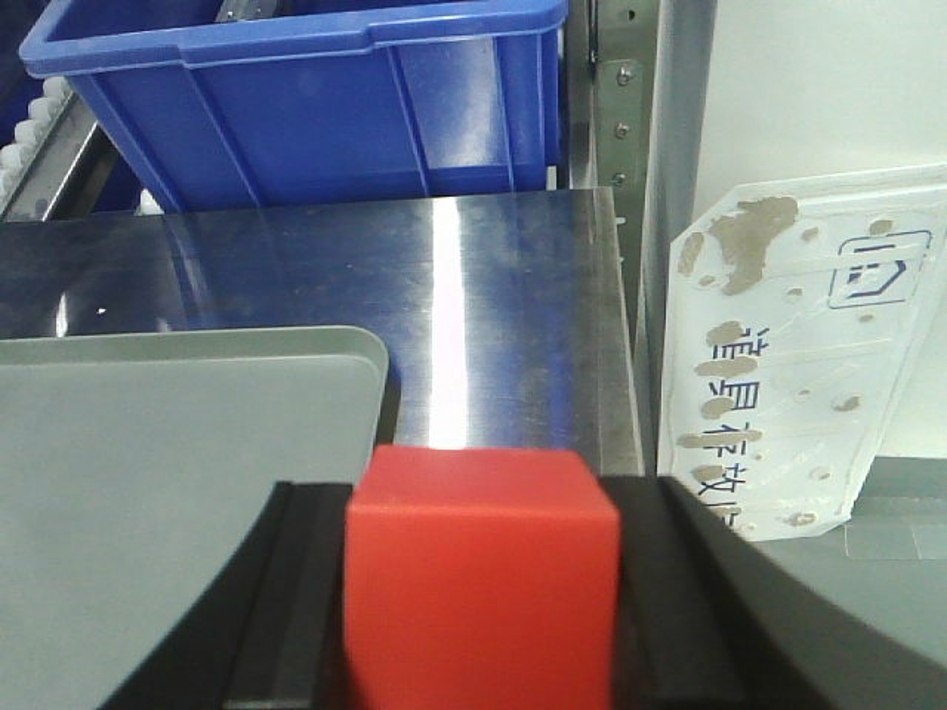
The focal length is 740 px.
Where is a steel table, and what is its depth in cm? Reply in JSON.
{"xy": [446, 266], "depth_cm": 47.1}
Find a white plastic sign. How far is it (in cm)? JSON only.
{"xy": [799, 357], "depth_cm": 87.5}
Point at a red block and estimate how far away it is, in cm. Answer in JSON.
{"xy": [477, 585], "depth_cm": 8.7}
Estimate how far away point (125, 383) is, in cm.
42.5
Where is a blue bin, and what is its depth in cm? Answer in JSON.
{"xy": [327, 89], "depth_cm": 47.5}
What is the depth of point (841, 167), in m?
0.727
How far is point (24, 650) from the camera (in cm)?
32.3
